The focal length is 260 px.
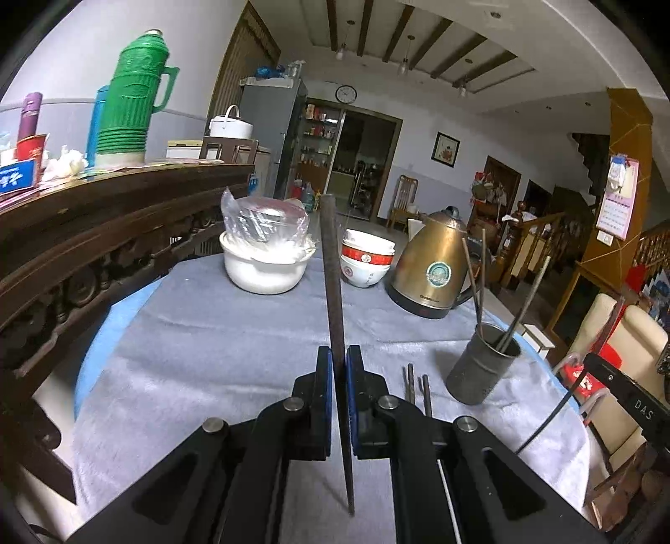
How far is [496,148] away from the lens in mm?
3695

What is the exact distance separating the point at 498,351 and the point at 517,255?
3078mm

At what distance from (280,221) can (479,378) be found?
1.239ft

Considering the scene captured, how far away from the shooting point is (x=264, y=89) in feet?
6.881

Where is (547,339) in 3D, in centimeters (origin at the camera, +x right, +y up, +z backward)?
(167.8, -40.9, -147.2)

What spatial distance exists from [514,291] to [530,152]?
11.517 feet

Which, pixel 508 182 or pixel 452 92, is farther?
pixel 508 182

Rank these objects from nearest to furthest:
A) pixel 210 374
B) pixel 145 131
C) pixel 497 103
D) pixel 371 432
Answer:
pixel 371 432
pixel 210 374
pixel 145 131
pixel 497 103

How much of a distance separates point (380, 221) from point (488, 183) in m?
2.326

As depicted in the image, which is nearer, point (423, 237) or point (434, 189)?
point (423, 237)

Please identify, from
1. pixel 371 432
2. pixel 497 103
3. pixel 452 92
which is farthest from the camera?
pixel 452 92

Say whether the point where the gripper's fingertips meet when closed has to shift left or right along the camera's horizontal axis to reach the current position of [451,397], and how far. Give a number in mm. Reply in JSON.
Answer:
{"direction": "right", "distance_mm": 170}

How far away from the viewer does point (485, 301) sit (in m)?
2.447

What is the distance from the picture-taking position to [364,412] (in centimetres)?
7.7

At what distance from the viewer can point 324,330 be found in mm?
406

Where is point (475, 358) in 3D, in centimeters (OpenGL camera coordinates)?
(19.2, -9.7, -30.1)

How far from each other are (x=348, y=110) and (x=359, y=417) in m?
4.735

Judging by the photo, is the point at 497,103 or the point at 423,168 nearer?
the point at 497,103

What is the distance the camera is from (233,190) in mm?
704

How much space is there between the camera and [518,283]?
2598 mm

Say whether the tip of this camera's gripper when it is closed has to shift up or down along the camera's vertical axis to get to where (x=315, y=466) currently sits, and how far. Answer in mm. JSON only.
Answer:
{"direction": "down", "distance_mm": 136}

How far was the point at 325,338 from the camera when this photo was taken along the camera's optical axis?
0.387 metres

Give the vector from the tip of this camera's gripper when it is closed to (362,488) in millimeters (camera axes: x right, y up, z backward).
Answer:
(28, -155, -57)

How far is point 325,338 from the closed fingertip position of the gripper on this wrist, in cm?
26.0

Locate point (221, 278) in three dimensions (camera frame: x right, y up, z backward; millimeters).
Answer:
(-216, 16, -467)

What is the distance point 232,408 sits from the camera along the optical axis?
23.6cm

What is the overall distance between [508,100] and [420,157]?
6.521 feet
